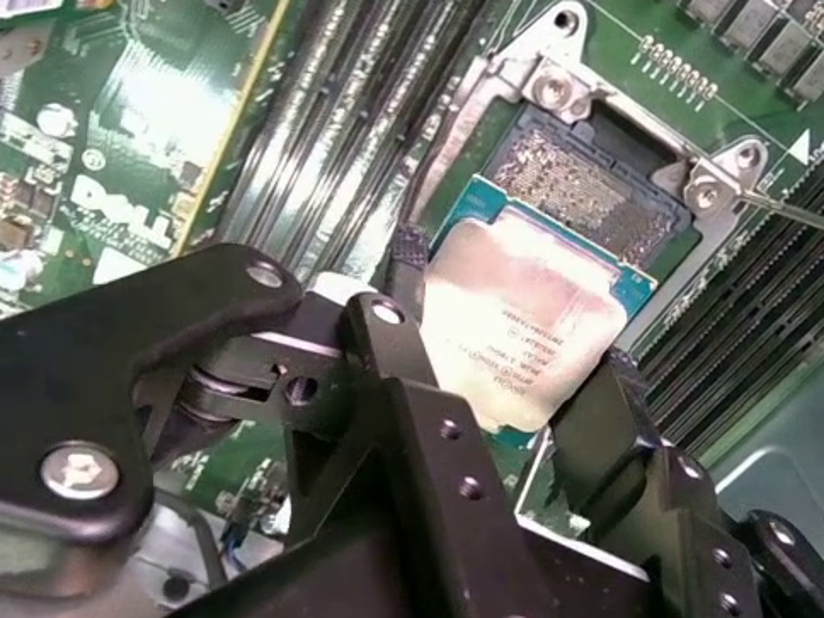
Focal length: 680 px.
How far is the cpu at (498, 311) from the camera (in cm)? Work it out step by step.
Physical size: about 4.2 cm
Opposite edges: (426, 268), (592, 367)
Size in the image = sqrt((592 - 426)^2 + (367 - 268)^2) = 193 px
Depth = focal length * physical size / size in the image = 680 * 4.2 / 193 = 14.8 cm
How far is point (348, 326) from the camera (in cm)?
10.9
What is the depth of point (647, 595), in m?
0.09
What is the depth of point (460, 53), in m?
0.15
